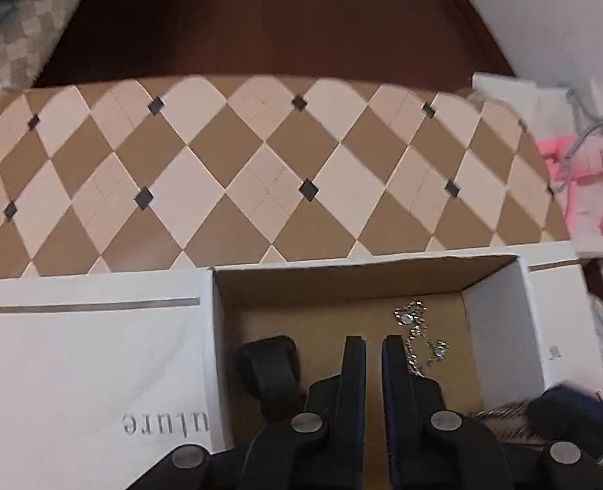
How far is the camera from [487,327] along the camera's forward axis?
0.233 m

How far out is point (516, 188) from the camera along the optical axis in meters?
0.313

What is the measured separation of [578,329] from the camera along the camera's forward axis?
26.8cm

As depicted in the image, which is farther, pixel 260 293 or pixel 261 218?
pixel 261 218

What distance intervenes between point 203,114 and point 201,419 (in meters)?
0.224

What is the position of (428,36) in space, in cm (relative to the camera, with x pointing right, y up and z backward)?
(39.4, 69.8, -109.0)

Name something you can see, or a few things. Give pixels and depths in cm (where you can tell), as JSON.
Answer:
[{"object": "silver chain", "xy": [408, 318]}, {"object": "checkered cloth", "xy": [254, 172], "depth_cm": 27.9}, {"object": "open white cardboard box", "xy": [510, 322], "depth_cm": 20.9}]

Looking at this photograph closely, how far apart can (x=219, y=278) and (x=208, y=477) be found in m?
0.119

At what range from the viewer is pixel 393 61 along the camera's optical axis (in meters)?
1.006

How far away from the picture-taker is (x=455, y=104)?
0.338 meters

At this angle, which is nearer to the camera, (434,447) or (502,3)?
(434,447)

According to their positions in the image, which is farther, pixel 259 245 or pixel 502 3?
pixel 502 3

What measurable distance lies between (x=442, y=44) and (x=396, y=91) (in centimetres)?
98.4

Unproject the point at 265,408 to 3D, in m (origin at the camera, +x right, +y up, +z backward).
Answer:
(-0.020, -0.079, -0.176)

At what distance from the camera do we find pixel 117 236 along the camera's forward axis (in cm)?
24.7

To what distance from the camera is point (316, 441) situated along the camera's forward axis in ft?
0.254

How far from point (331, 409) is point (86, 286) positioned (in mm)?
209

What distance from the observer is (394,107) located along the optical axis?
32.4 centimetres
